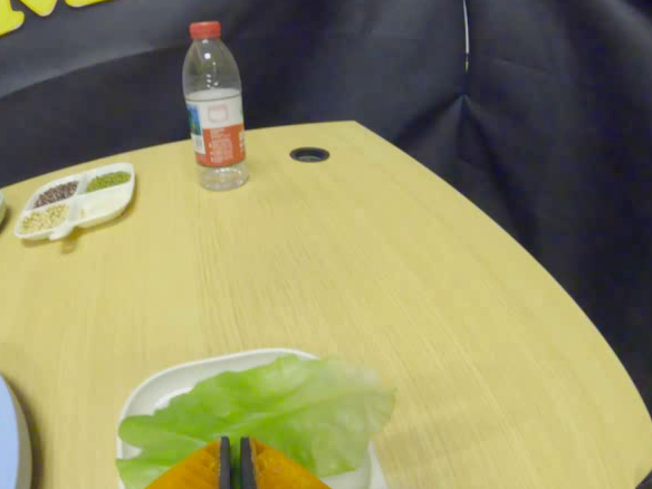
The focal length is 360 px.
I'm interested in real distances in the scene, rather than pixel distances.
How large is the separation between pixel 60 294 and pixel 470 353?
0.370 m

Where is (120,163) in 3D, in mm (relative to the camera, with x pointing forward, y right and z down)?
(476, -305, -154)

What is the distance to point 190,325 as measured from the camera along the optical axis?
26.0 cm

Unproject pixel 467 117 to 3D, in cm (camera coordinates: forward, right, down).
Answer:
(82.6, 38.0, -38.0)

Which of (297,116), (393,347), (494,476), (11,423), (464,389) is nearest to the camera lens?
(11,423)

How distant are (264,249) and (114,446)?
0.792ft

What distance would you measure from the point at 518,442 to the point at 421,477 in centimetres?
8.3

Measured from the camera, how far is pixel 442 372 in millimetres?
242

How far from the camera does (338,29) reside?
0.660 m

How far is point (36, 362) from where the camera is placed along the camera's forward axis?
0.203 m

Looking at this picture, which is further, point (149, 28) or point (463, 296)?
point (149, 28)

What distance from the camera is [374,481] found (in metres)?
0.158

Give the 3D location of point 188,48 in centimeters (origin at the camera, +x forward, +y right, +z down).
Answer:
(57.9, -24.0, -46.4)

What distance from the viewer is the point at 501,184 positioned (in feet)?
2.611

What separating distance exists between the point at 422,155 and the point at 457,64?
315mm

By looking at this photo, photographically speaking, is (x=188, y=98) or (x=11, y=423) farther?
(x=188, y=98)

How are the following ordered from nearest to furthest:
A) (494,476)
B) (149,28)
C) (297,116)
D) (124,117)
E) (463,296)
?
(494,476)
(463,296)
(149,28)
(124,117)
(297,116)

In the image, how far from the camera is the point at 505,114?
714 mm

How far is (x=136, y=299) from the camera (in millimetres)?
276

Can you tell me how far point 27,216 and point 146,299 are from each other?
0.893ft

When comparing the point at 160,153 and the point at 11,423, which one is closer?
the point at 11,423

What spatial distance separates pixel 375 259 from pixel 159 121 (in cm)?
57.7

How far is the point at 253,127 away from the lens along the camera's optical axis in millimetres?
748
